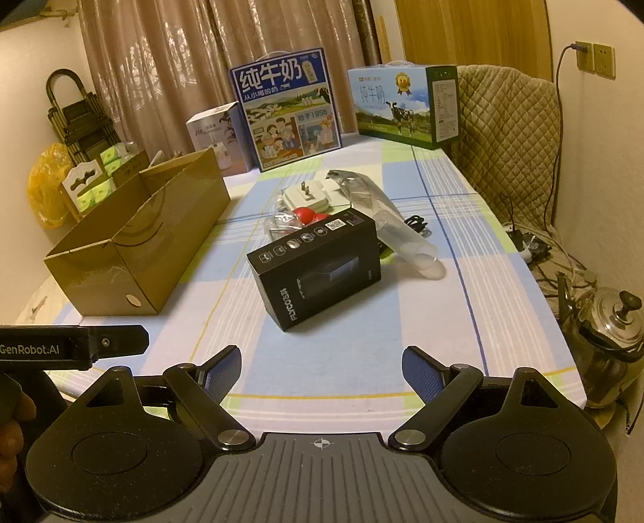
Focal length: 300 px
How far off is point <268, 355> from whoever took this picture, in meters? about 0.290 m
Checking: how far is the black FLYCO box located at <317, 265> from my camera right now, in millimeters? about 286 mm
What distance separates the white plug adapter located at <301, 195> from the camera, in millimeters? about 479 mm
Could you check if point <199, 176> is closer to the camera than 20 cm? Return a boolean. false
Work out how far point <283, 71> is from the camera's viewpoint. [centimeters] about 57.0 cm
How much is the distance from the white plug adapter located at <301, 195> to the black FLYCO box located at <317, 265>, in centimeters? about 23.1 cm
